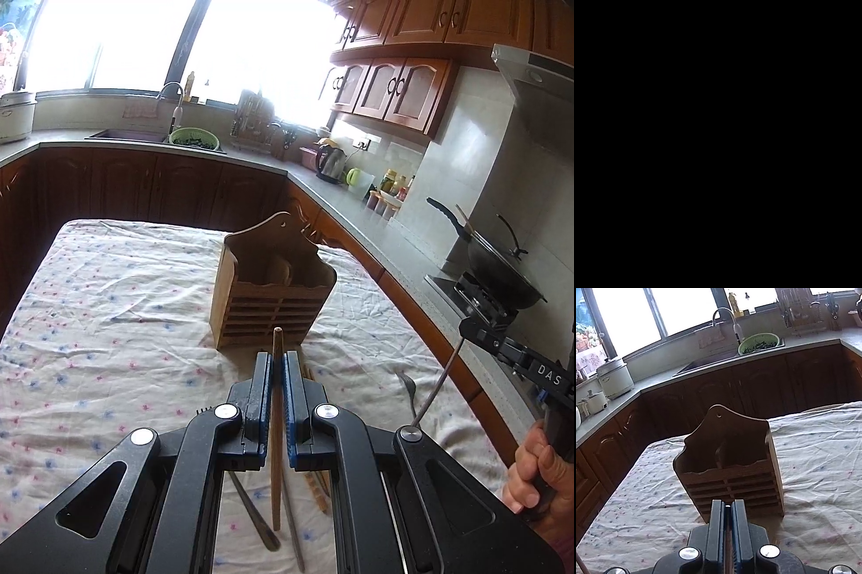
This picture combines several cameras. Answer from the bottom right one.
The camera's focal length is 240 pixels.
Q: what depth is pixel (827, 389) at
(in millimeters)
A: Around 1327 mm.
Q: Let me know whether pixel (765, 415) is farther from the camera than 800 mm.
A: Yes.
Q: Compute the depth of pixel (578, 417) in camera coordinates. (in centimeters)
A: Around 129.0 cm.
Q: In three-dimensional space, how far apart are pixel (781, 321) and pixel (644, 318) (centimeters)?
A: Around 133.9 cm.
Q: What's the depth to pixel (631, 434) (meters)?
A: Around 1.503 m.
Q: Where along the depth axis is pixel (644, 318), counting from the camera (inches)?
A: Around 82.9 in.
